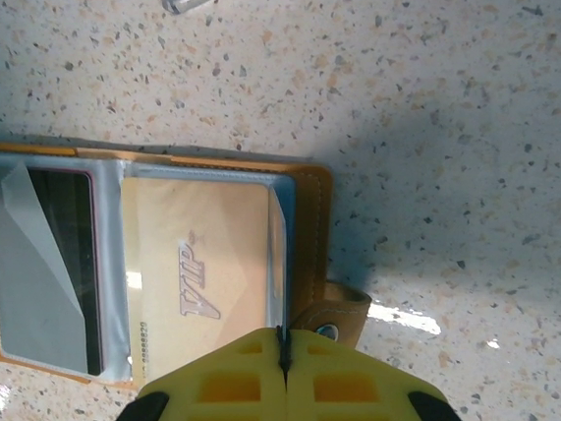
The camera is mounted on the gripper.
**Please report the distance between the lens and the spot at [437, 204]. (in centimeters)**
12.2 centimeters.

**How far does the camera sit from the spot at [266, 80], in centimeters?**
12.9 centimeters.

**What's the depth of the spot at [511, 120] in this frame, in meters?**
0.112 meters.

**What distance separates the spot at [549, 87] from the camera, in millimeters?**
108 millimeters.

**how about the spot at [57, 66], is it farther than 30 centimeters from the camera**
No.

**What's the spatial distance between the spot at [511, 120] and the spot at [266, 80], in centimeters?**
7.7 centimeters.

